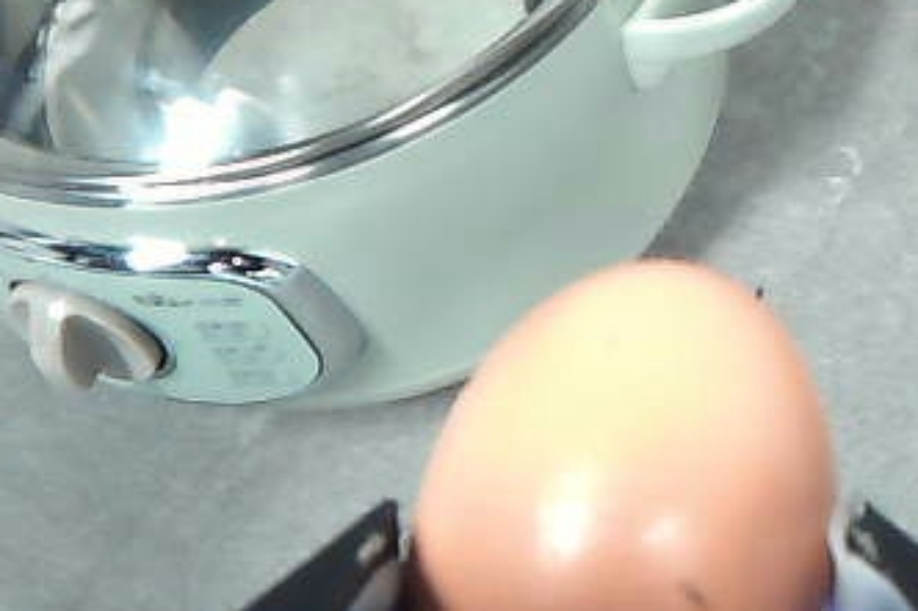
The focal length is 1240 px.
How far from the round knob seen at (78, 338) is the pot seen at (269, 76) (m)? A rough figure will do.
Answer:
Looks like 0.14 m.
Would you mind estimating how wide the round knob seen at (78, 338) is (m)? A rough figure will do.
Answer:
The round knob seen at (78, 338): about 0.04 m.
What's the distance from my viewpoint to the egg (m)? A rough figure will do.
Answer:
I'd say 0.11 m.
